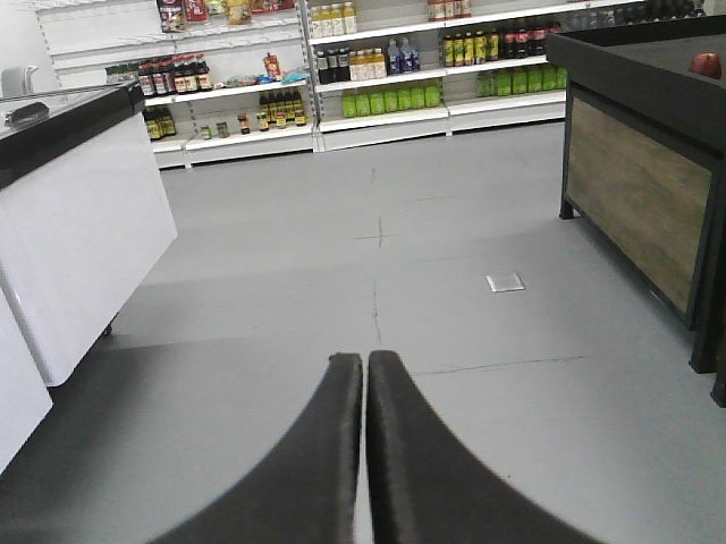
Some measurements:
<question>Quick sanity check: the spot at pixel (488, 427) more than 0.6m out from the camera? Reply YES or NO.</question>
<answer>YES</answer>
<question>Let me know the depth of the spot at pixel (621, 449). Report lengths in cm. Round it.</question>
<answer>128cm</answer>
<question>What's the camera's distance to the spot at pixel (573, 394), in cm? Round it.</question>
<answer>146cm</answer>
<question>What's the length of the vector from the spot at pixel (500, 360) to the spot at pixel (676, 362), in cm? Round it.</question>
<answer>45cm</answer>
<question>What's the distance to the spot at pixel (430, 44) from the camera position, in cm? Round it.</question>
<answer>398cm</answer>
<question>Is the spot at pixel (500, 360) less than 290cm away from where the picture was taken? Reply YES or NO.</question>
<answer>YES</answer>
